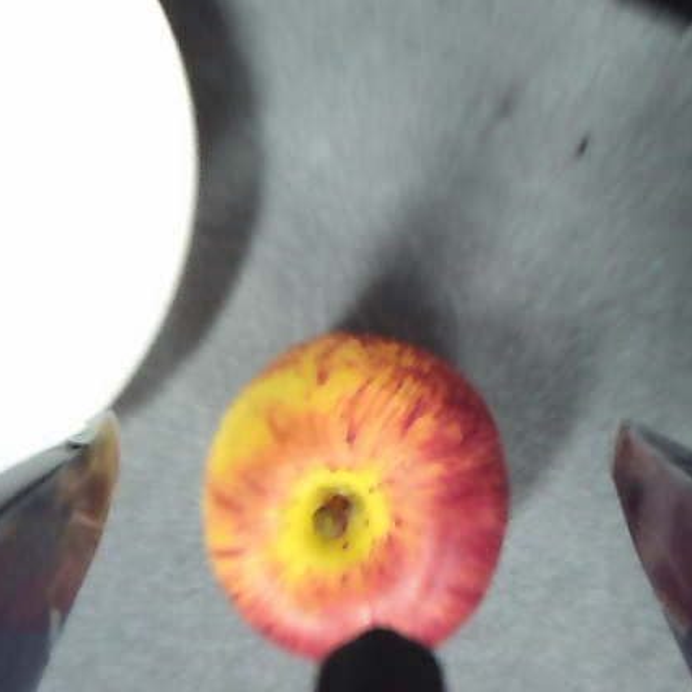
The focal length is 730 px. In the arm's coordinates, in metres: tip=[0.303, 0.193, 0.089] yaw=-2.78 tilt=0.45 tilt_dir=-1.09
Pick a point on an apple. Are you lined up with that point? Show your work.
Apple: at (356, 488)
Spot straight below the gripper: (371, 431)
Gap right in the image ≈ -0.004 m
Gap up in the image ≈ -0.013 m
Image right, in the arm's axes = (cos(yaw), sin(yaw)) = (cos(-2.78), sin(-2.78)) = (-0.935, -0.354)
Image up, in the arm's axes = (-sin(yaw), cos(yaw)) = (0.354, -0.935)
Move = gap right · image right + gap up · image up = -0.004 · (-0.935, -0.354) + (-0.013) · (0.354, -0.935) = (-0.001, 0.014) m
Target = tip + move = (0.303, 0.193) + (-0.001, 0.014) = (0.302, 0.207) m
Distance to move = √((-0.001)² + 0.014²) = 0.014 m
Lined up (within 0.02 m)? 0.014 < 0.02, so yes
